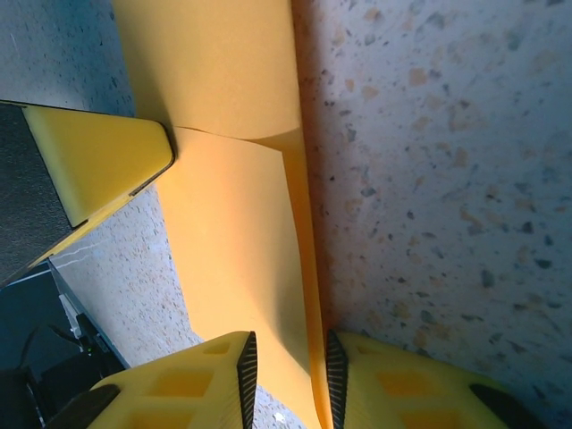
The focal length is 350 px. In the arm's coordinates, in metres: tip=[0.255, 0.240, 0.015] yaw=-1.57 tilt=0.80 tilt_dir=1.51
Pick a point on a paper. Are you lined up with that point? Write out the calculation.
Paper: pixel (233, 224)
Where the gripper would land, going straight down: (310, 335)
Gap right in the picture ≈ -0.032 m
Gap up in the picture ≈ 0.024 m
Picture right, in the arm's axes = (cos(yaw), sin(yaw)) = (cos(-1.57), sin(-1.57)) = (0.001, -1.000)
Picture up, in the arm's axes = (-sin(yaw), cos(yaw)) = (1.000, 0.001)
Move = gap right × picture right + gap up × picture up = -0.032 × (0.001, -1.000) + 0.024 × (1.000, 0.001) = (0.024, 0.032) m
Goal = tip + move = (0.255, 0.240) + (0.024, 0.032) = (0.279, 0.272) m
Length of the move = √(0.024² + 0.032²) = 0.040 m
Lined up (within 0.02 m)? 0.040 ≥ 0.02, so no
